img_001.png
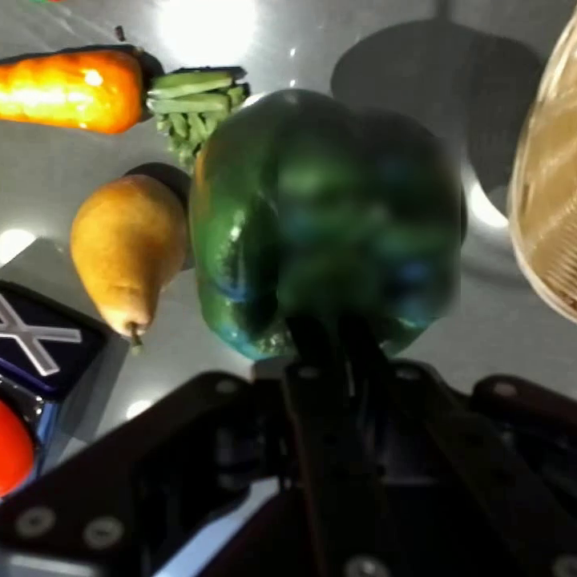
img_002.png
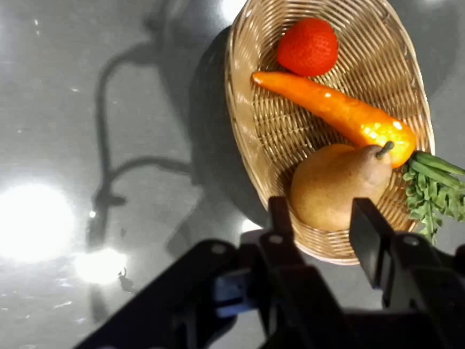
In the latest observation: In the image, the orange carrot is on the right.
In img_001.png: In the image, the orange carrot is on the left.
